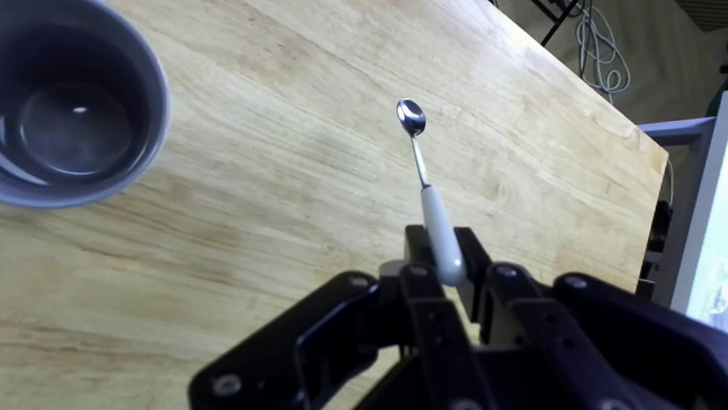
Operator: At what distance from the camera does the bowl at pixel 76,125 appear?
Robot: I'd estimate 26.4 cm.
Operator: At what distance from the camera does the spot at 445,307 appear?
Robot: I'd estimate 10.1 cm.
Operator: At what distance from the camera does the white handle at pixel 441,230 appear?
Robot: I'd estimate 15.8 cm.
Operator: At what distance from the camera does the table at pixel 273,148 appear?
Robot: I'd estimate 33.1 cm.
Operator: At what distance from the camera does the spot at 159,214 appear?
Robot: I'd estimate 29.3 cm.
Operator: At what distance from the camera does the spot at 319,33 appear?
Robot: I'd estimate 34.5 cm.
